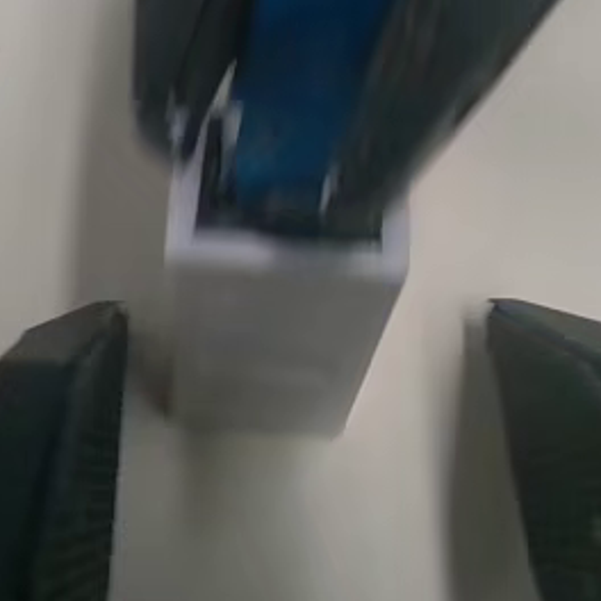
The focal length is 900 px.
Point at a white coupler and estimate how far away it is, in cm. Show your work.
Pixel: (281, 313)
Endpoints: (167, 293), (385, 326)
Apparent size = √((385 - 167)² + (326 - 293)²) = 220 px
Real size ≈ 1.9 cm
Distance = focal length · real size / apparent size = 900 · 1.9 / 220 = 7.8 cm
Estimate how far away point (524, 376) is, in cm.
9.5
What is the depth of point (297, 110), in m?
0.068
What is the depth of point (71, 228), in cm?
11.1
